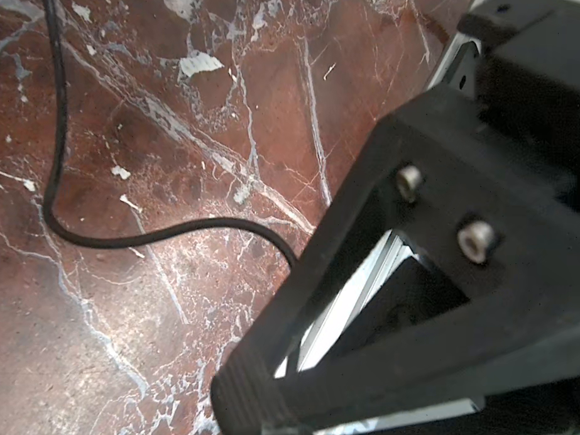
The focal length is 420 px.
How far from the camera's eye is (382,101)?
357 mm

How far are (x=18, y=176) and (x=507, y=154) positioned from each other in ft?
0.610

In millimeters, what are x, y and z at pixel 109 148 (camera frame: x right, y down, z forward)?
(-88, -30, 209)

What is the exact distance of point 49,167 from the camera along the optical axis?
7.52 inches

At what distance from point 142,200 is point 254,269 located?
0.081 metres

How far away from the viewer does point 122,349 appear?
208 mm

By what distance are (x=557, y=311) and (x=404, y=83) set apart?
13.34 inches

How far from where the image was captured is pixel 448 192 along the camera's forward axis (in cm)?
8.9

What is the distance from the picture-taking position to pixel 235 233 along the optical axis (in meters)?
0.257

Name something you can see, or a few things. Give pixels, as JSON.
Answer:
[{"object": "thin black charging cable", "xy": [74, 236]}]

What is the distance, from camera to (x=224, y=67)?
256mm

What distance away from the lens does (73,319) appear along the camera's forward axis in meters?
0.194

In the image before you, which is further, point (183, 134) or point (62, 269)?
point (183, 134)

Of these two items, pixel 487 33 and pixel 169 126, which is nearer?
pixel 487 33

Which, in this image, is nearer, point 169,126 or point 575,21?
point 575,21

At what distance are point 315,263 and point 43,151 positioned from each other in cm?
15.1

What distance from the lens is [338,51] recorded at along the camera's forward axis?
12.68 inches

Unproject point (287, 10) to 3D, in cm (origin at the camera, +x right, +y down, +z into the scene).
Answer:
(-0.2, -12.1, 29.0)
